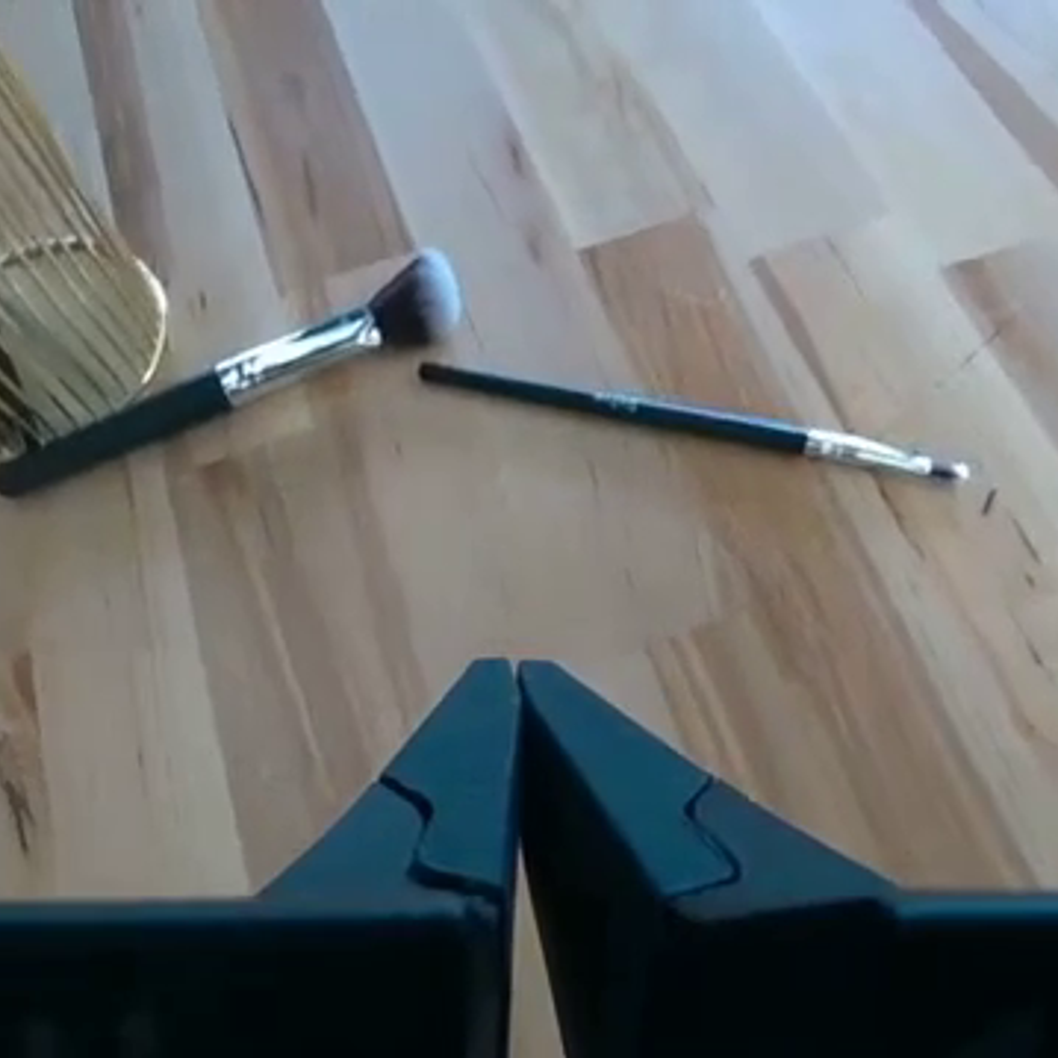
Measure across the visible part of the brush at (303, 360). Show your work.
Real size ≈ 12.4 cm
Edge pixels: (66, 480), (455, 284)
Size in pixels = √((455 - 66)² + (480 - 284)²) = 436 px
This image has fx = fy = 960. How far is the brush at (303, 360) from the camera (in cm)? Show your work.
Depth = focal length · real size / size in pixels = 960 · 12.4 / 436 = 27.3 cm
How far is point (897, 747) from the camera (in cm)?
21.5
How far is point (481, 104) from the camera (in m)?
0.311
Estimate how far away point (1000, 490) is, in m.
0.237
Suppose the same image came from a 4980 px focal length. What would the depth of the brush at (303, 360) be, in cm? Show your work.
Depth = focal length · real size / size in pixels = 4980 · 12.4 / 436 = 141.6 cm
